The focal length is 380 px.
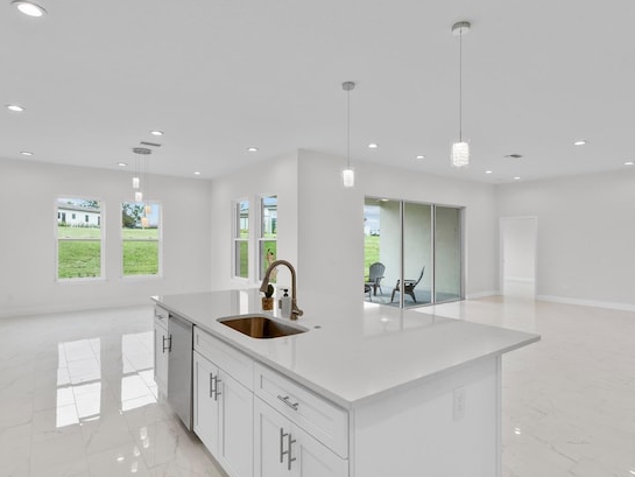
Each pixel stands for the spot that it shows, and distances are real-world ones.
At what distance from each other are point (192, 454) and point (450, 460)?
1.62m

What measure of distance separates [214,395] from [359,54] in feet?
8.00

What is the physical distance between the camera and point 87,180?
693cm

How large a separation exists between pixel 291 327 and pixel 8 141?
5.26 meters

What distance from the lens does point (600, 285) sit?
747 cm

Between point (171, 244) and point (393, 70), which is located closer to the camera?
point (393, 70)

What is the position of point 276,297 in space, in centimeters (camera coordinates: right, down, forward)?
(-35, 50, 322)

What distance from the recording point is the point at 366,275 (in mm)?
6638

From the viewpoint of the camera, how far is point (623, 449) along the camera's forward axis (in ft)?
8.09

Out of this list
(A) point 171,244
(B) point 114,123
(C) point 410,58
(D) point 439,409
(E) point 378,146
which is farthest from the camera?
(A) point 171,244

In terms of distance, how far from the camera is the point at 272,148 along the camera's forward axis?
18.0 feet

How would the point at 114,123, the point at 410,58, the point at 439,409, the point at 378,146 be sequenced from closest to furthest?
1. the point at 439,409
2. the point at 410,58
3. the point at 114,123
4. the point at 378,146

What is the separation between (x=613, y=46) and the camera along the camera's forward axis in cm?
260

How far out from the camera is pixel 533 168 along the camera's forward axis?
7011 mm

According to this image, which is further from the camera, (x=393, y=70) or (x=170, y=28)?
(x=393, y=70)

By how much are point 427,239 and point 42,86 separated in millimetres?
6678

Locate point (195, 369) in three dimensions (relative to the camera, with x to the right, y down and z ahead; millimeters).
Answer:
(-766, 816, 2370)

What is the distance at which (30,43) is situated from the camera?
2.54 meters

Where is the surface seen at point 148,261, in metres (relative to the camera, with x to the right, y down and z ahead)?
(-3.44, 0.47, 7.68)

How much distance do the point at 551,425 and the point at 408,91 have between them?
113 inches

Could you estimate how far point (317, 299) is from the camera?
3.08m

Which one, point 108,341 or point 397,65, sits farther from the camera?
point 108,341

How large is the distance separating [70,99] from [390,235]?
5.32m
